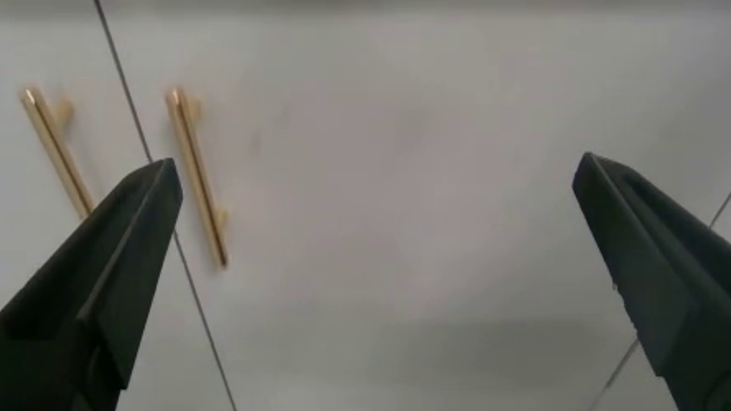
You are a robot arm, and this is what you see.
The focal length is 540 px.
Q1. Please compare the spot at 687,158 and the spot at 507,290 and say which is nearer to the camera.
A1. Looks like the spot at 687,158.

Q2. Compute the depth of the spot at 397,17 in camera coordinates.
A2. Around 28.2cm.

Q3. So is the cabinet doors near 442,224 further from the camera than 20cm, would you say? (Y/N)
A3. Y

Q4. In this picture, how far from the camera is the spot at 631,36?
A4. Roughly 29.8cm.

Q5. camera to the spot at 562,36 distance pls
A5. Roughly 29.5cm.

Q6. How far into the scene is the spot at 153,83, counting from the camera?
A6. 30.3cm from the camera.

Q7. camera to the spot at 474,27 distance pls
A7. That's 28.8cm.

